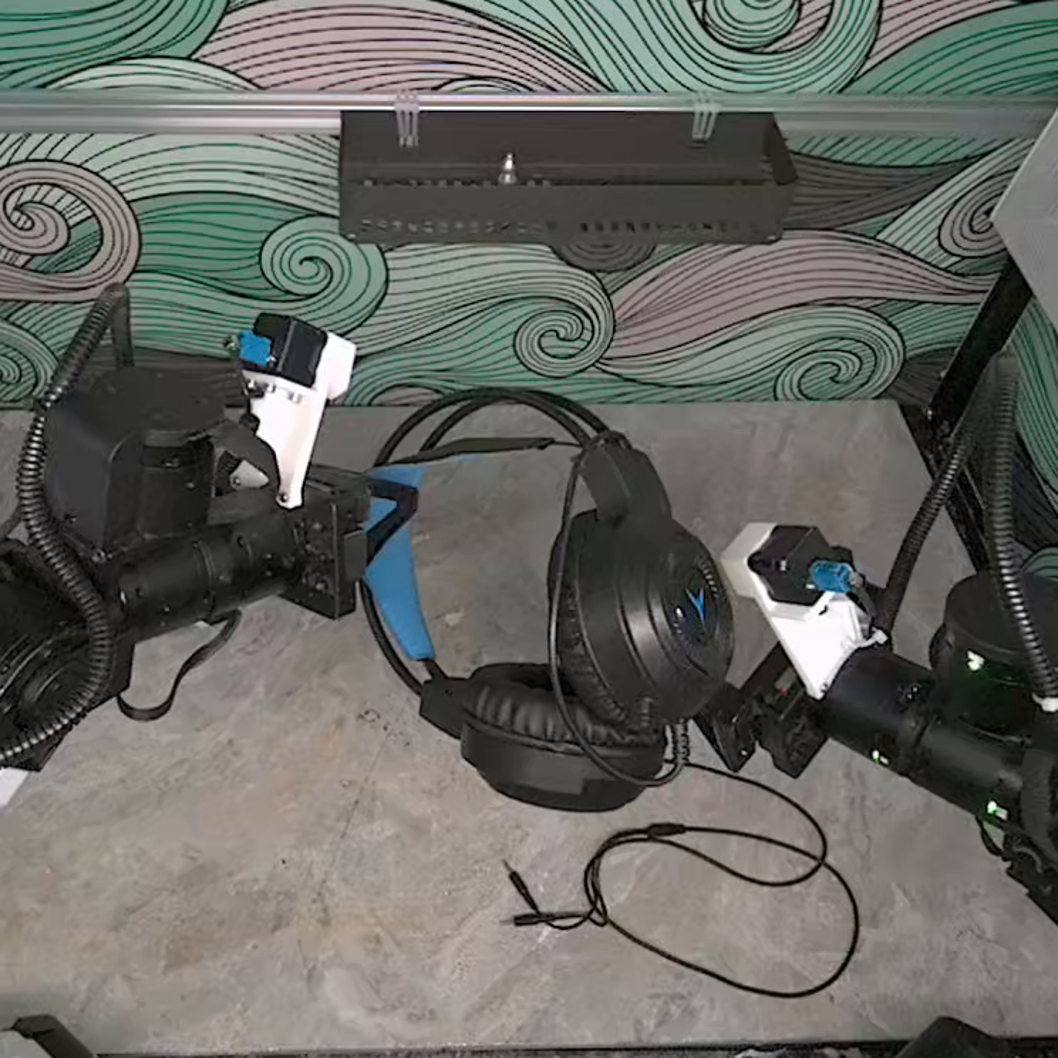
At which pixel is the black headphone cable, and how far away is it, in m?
(592, 919), 0.854 m
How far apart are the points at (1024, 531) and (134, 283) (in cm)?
102.8
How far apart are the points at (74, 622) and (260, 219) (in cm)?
77.5
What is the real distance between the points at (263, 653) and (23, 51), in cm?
61.0
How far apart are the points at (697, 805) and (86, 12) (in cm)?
90.1
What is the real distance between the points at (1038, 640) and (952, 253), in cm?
85.1
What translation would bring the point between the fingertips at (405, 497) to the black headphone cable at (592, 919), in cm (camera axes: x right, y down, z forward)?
15.3, 34.9, 24.8
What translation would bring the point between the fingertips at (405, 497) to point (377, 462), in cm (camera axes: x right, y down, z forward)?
-1.6, -1.9, -2.6
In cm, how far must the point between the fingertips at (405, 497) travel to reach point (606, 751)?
20.4
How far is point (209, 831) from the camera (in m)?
0.916
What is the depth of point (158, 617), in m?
0.471
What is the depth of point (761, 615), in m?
0.532
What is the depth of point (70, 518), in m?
0.426
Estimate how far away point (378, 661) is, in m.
1.025
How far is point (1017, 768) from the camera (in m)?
0.480
